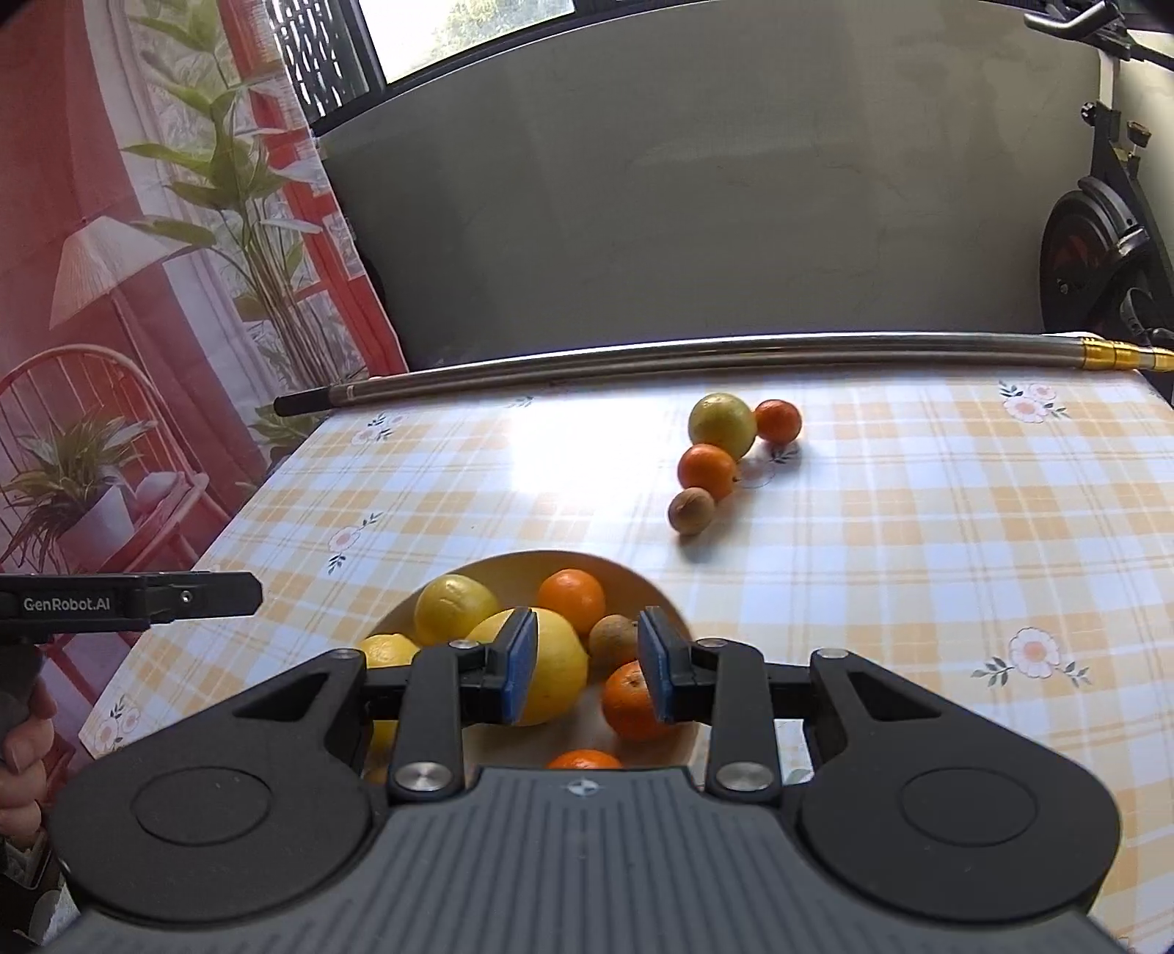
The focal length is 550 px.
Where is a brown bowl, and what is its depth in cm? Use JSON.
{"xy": [515, 577], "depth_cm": 31.5}
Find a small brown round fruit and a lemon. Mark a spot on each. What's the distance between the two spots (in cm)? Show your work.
Small brown round fruit: at (690, 511), depth ≈ 31.8 cm
Lemon: at (723, 422), depth ≈ 34.9 cm
Difference across the image ≈ 6.3 cm
Depth difference = 34.9 − 31.8 = 3.1 cm
Total distance = √(difference across the image² + depth difference²) = √(6.3² + 3.1²) = 7.0 cm
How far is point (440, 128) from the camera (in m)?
1.287
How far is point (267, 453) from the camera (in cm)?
87.9
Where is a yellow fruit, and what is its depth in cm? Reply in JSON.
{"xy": [454, 601], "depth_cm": 27.4}
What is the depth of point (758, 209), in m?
1.216
